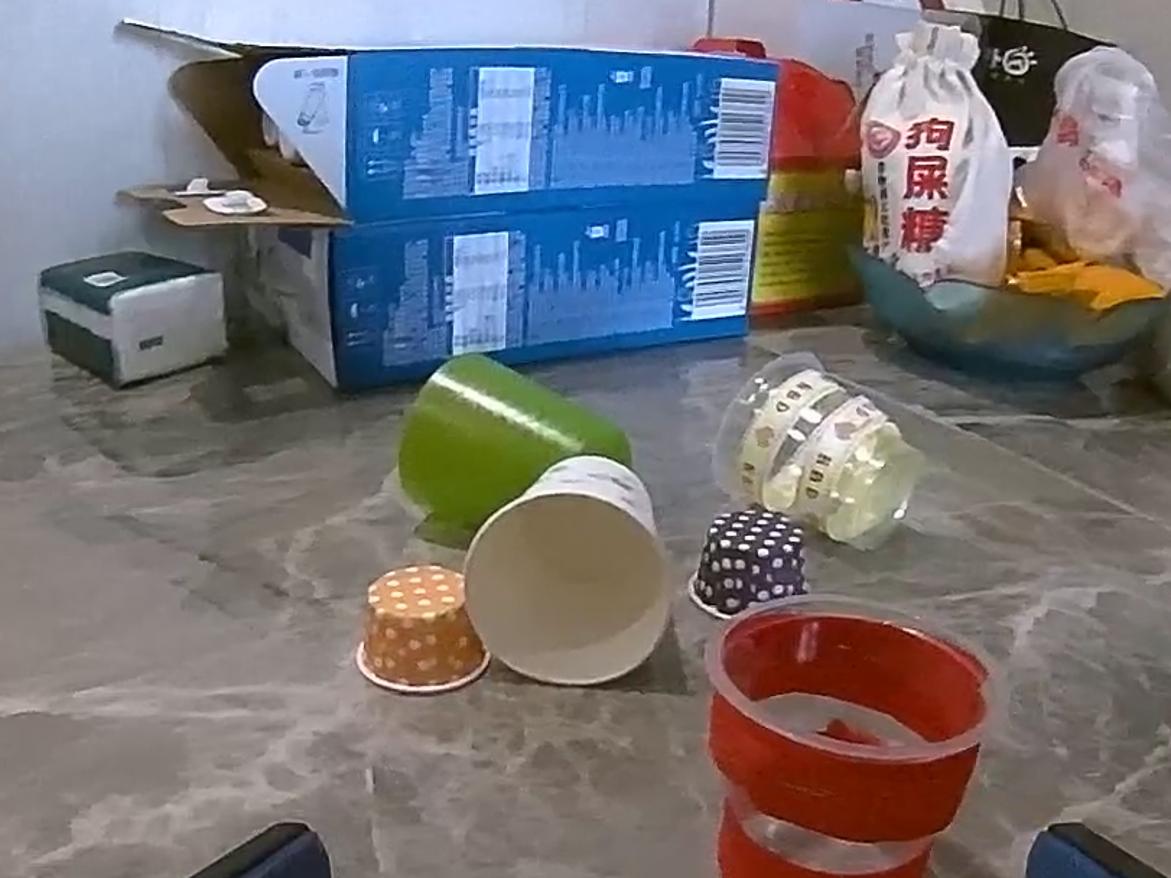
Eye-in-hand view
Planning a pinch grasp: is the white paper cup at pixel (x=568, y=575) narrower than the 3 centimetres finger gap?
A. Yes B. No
B
